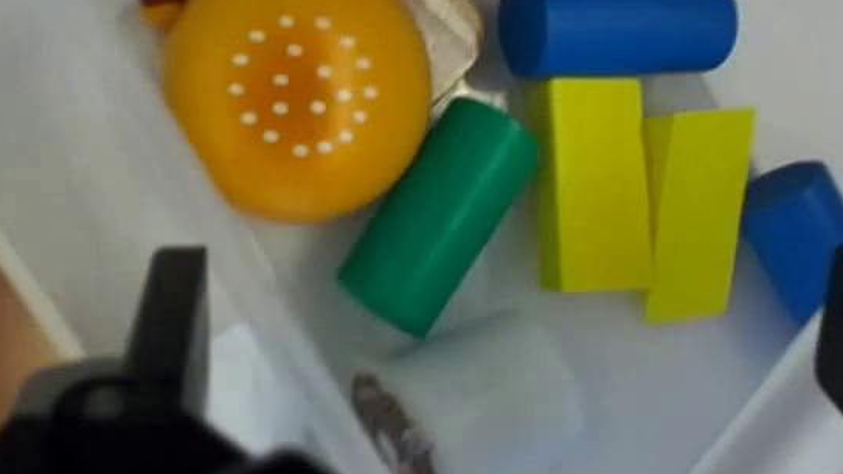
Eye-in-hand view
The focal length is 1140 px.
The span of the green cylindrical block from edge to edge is 0.03 meters.
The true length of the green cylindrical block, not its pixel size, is 0.06 meters.
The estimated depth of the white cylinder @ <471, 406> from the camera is 0.30 meters.
